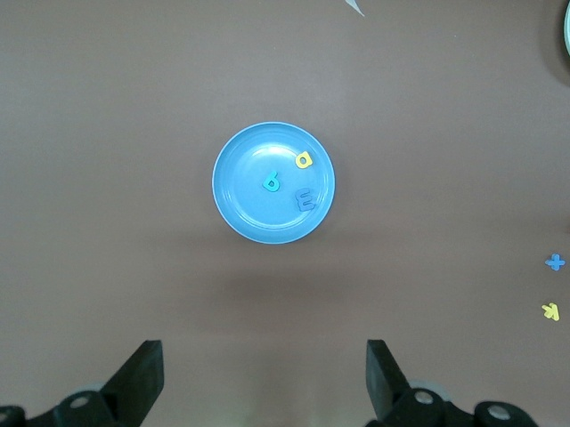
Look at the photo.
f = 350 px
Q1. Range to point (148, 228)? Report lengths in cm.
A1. I'd say 59.4 cm.

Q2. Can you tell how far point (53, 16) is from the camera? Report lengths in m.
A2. 0.531 m or so.

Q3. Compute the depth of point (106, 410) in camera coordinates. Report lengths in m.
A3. About 0.100 m from the camera.

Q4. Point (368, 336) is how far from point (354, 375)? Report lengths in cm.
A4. ~8.5 cm

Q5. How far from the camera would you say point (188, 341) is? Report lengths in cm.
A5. Its depth is about 63.4 cm.

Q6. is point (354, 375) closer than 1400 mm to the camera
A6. Yes.

